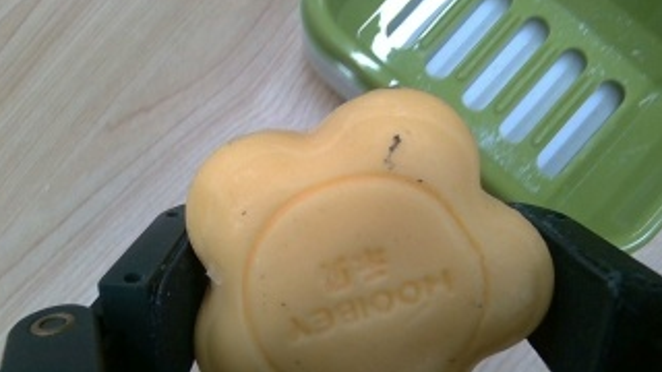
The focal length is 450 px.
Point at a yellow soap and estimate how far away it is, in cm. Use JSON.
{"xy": [381, 271], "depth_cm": 6.2}
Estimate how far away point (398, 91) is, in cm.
6.6
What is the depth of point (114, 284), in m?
0.063
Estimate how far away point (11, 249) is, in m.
0.168
